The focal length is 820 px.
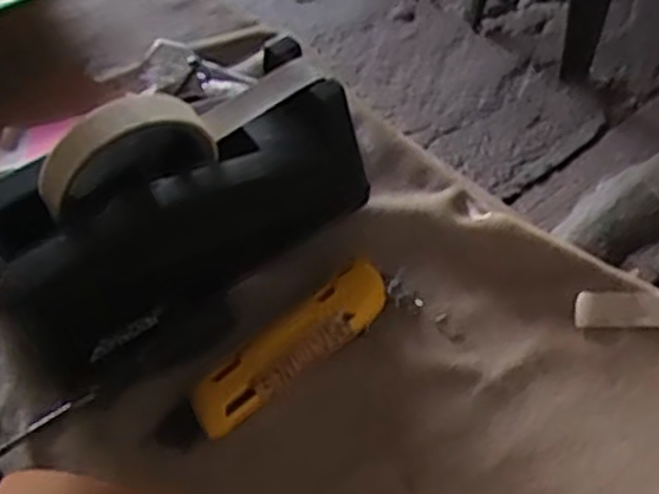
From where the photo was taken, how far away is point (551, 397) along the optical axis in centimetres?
41.3

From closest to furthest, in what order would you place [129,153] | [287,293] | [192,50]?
[129,153] < [287,293] < [192,50]

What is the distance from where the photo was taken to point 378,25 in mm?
2046

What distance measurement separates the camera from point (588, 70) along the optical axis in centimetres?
180.2

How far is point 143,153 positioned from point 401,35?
1.68 meters

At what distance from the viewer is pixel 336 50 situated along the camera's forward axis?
1.96 m

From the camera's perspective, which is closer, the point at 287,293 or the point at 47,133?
the point at 287,293

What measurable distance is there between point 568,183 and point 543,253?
1.20m

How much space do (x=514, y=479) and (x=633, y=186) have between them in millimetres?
1238

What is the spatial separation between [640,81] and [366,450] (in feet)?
5.33

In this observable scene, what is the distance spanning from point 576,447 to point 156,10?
1.542 ft

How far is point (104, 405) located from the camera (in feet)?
1.35

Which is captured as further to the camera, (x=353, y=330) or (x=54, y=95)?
(x=54, y=95)

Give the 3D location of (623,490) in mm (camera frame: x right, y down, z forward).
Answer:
(134, 111, 380)

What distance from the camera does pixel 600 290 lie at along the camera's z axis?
441mm

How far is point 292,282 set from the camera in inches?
18.16

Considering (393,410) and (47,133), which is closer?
(393,410)

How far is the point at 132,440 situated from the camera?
1.320 ft

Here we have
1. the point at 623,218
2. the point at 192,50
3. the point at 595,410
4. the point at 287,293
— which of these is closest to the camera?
the point at 595,410

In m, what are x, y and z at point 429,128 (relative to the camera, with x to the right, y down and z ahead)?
(0.211, -0.251, 1.737)

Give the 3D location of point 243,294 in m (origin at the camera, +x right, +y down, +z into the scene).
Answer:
(-0.047, 0.026, 0.448)

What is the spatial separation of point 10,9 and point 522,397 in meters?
0.42

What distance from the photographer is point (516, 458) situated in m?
0.39
